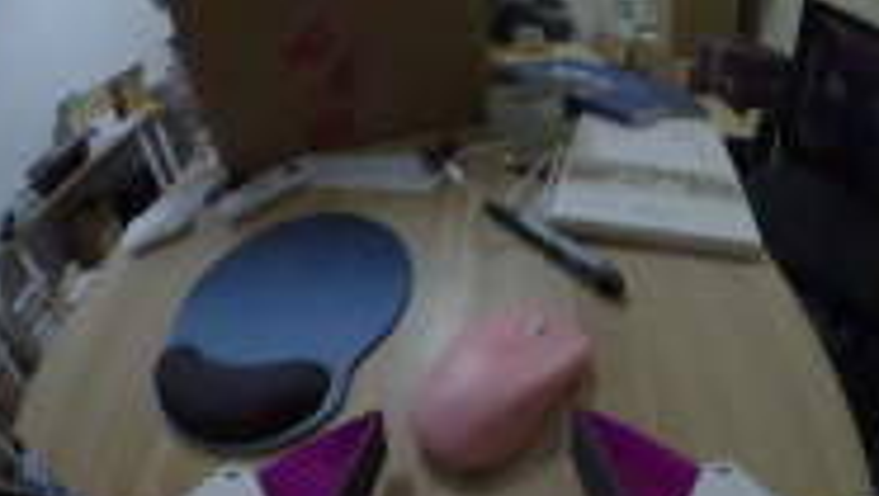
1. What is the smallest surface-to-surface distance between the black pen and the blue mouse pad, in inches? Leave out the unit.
3
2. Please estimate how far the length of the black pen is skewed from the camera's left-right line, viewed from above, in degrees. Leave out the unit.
59
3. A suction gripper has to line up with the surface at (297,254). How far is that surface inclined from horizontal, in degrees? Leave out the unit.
0
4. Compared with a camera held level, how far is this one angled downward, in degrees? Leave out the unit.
37
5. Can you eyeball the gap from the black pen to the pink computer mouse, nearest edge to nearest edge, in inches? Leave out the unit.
2
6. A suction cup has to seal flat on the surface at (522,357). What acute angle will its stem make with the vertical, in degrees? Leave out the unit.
15
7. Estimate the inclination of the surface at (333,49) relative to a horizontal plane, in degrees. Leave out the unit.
89
